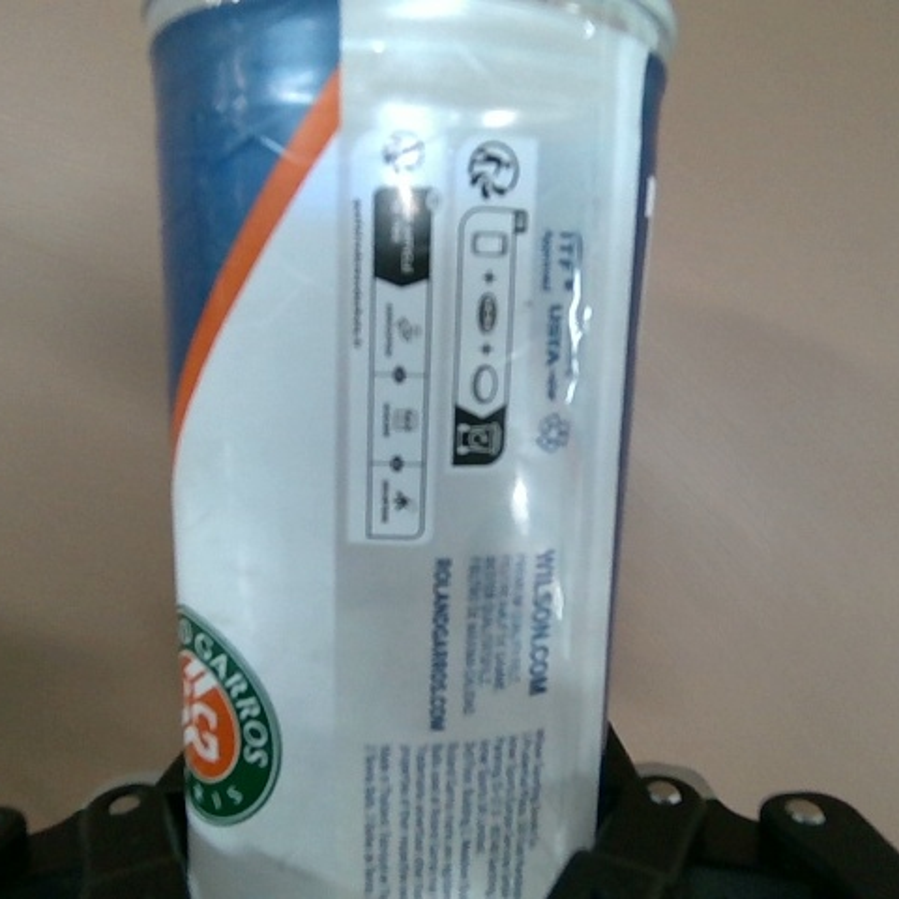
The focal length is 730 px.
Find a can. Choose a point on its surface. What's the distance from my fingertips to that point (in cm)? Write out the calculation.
Where the fingertips would meet: at (411, 716), depth ≈ 16.4 cm
Can: at (407, 186), depth ≈ 7.8 cm
Ahead = object depth - fingertip depth = 7.8 - 16.4 = -8.6 cm
Right of the fingertips ≈ 0.5 cm
Down from the fingertips ≈ -8.9 cm
Straight-line distance = sqrt(ahead^2 + right^2 + down^2) = sqrt((-8.6)^2 + 0.5^2 + (-8.9)^2) = 12.4 cm
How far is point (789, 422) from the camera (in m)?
0.212
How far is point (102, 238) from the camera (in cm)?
21.8
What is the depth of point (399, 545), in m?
0.086
